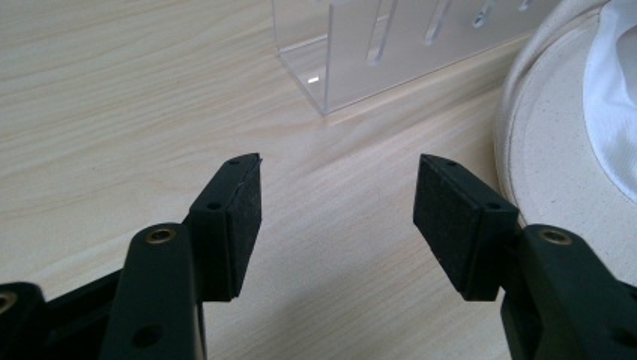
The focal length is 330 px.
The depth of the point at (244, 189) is 0.09 m.
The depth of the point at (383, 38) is 0.17 m.
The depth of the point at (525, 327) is 0.06 m.
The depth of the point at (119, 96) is 0.20 m.
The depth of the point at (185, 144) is 0.18 m.
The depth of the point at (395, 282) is 0.14 m.
